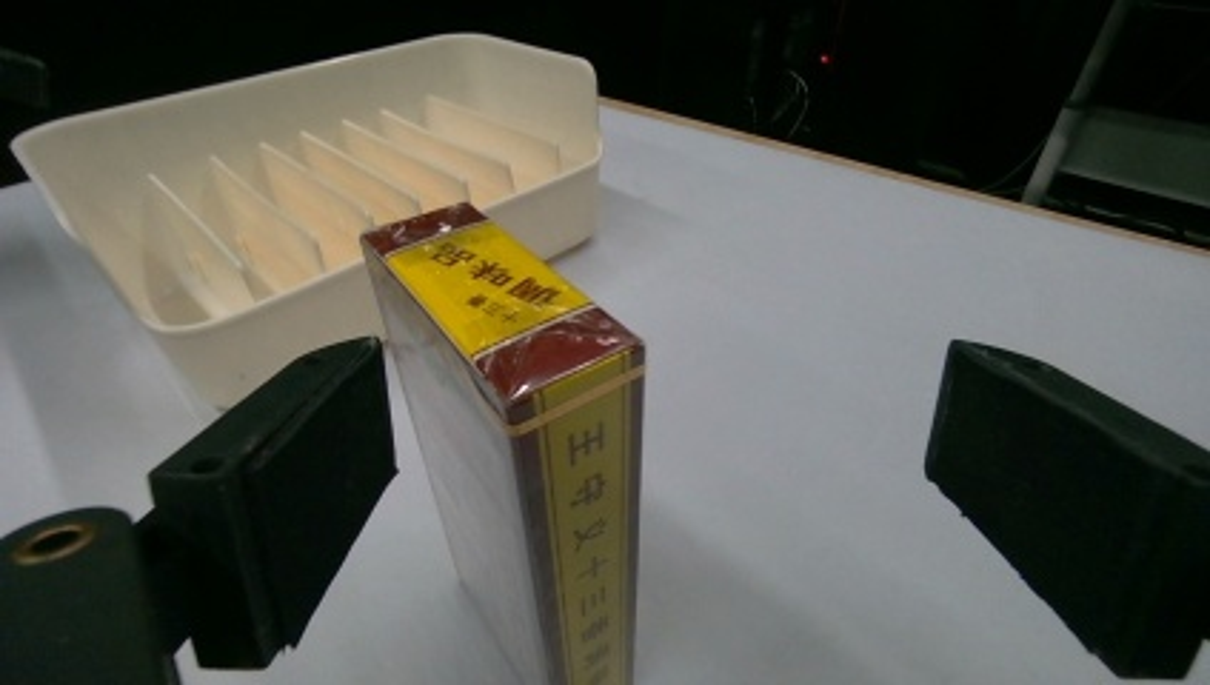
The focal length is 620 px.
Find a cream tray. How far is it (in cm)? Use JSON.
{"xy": [129, 141], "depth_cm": 27.7}
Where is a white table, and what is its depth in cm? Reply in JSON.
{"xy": [857, 286], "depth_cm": 30.5}
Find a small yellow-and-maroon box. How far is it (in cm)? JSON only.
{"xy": [515, 429], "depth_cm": 8.1}
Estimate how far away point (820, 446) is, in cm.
22.6
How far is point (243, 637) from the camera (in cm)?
6.4
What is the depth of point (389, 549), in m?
0.199
